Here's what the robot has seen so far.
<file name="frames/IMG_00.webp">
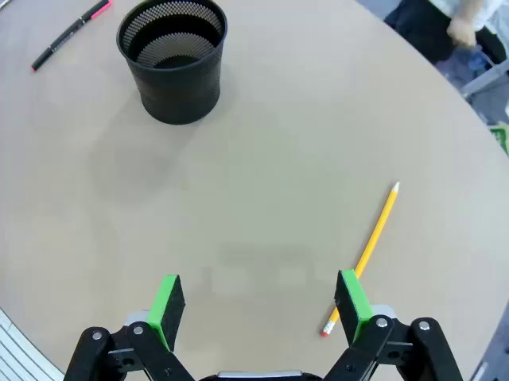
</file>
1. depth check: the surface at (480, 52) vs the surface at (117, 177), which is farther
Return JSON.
{"answer": "surface at (480, 52)"}
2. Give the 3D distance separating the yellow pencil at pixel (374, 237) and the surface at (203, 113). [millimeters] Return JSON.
{"answer_mm": 214}
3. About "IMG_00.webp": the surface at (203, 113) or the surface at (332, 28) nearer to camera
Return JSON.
{"answer": "surface at (203, 113)"}
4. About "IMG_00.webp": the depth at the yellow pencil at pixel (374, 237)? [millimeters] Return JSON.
{"answer_mm": 280}
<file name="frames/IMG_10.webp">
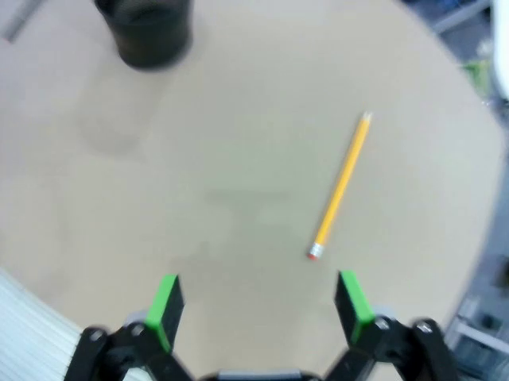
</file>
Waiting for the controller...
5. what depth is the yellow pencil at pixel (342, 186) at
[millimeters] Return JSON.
{"answer_mm": 308}
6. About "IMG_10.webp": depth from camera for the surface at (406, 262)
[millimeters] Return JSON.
{"answer_mm": 341}
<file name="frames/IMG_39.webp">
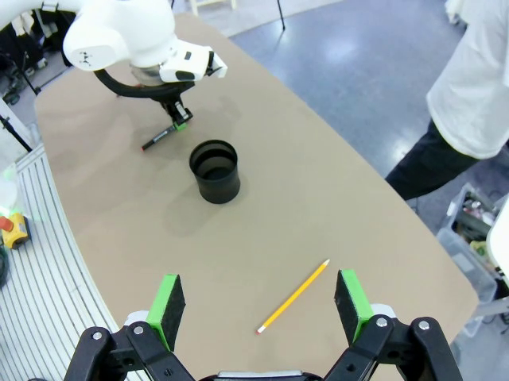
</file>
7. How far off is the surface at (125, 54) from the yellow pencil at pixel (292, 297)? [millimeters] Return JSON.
{"answer_mm": 474}
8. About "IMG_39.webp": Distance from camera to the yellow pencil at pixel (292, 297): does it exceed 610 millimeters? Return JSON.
{"answer": false}
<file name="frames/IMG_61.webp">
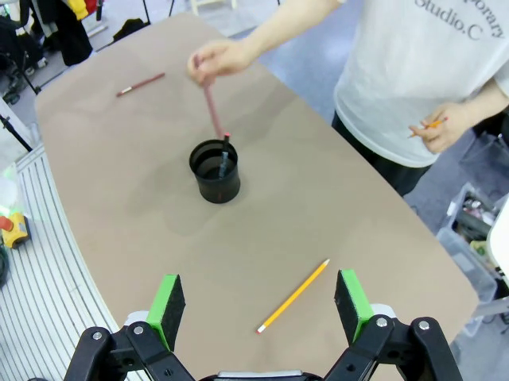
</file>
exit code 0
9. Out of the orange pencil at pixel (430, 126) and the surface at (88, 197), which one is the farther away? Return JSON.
{"answer": "surface at (88, 197)"}
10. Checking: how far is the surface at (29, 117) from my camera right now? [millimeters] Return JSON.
{"answer_mm": 1802}
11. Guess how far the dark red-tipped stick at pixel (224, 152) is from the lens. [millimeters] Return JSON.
{"answer_mm": 489}
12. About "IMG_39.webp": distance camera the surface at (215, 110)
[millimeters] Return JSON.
{"answer_mm": 647}
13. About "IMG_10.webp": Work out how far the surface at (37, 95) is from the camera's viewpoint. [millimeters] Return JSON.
{"answer_mm": 233}
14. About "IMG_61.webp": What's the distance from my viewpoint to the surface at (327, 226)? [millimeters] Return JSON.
{"answer_mm": 534}
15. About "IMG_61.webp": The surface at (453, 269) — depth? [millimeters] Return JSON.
{"answer_mm": 493}
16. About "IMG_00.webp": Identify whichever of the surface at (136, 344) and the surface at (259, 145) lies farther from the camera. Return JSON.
{"answer": "surface at (259, 145)"}
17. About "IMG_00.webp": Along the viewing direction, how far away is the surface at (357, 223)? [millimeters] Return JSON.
{"answer_mm": 285}
